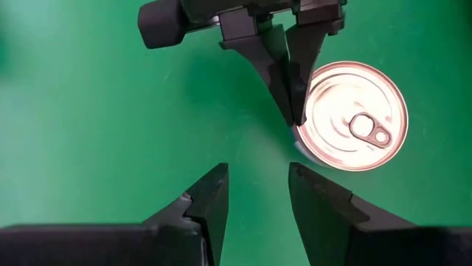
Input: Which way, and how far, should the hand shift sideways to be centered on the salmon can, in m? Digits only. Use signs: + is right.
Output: +0.075
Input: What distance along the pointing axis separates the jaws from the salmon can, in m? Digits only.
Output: 0.072
